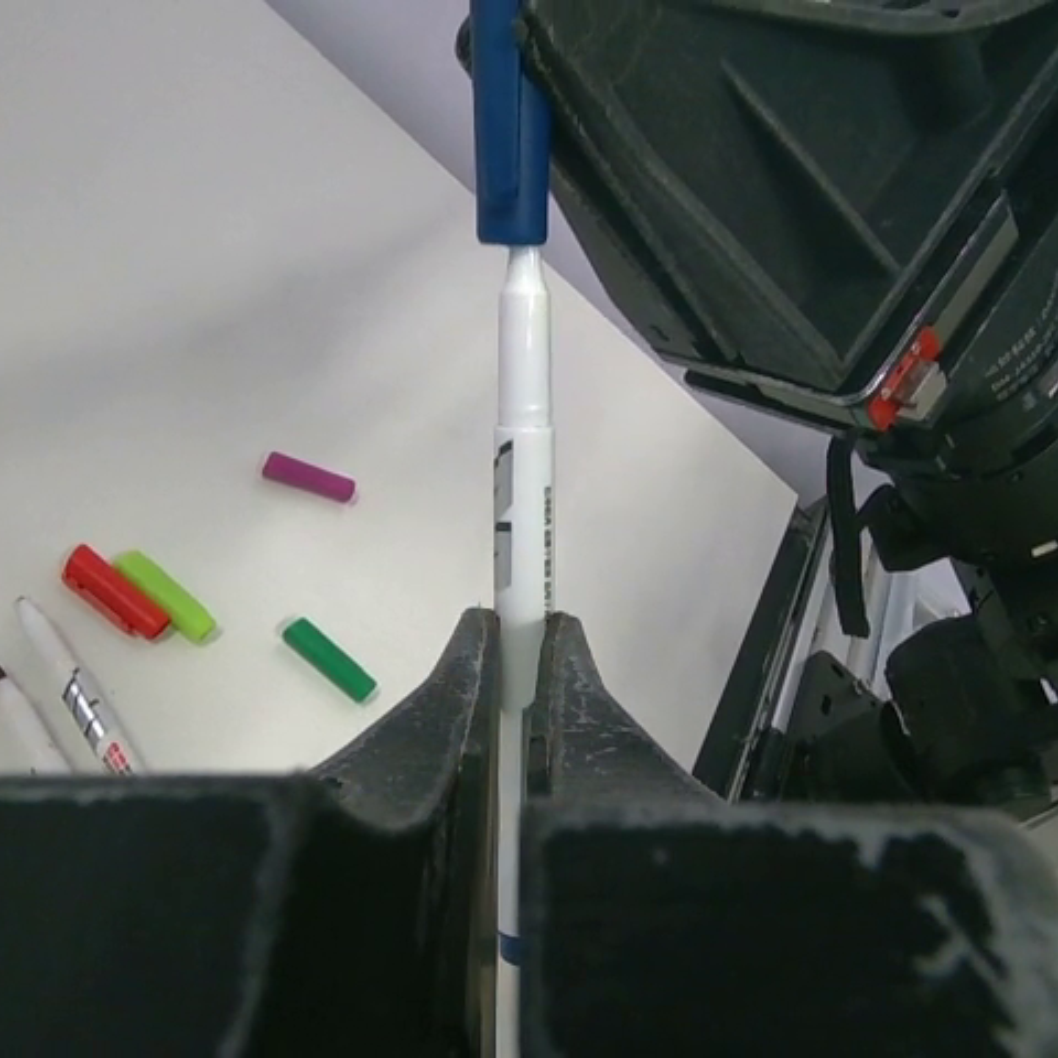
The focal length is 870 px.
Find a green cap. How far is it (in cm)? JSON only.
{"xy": [139, 571], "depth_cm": 31.9}
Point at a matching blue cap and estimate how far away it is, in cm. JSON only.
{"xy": [512, 109], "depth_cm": 12.3}
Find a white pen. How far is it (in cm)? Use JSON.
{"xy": [80, 695], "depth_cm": 28.3}
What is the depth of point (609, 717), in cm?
10.0
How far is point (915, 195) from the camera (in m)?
0.157
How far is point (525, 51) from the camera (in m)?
0.119
